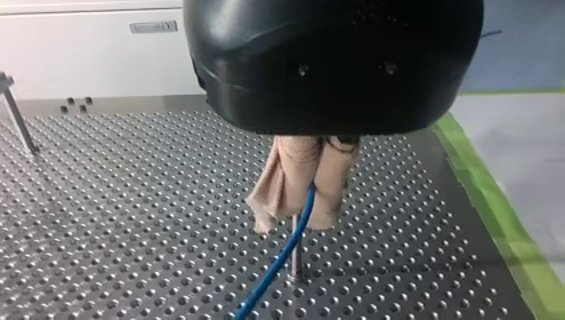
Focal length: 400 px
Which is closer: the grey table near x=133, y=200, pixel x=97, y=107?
Measured from the camera, the closer of the grey table near x=133, y=200 and pixel x=97, y=107 is the grey table near x=133, y=200.
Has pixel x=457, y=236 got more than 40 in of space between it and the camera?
No.
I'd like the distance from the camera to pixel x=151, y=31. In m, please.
In camera coordinates, pixel x=151, y=31 has a depth of 1.050 m.
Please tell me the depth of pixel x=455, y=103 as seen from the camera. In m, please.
The range from the camera to pixel x=455, y=103 is 0.658 m.
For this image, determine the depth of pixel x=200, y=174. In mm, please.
Pixel x=200, y=174 is at a depth of 502 mm.
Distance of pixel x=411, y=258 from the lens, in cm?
The camera sees pixel x=411, y=258 at a depth of 38.9 cm.
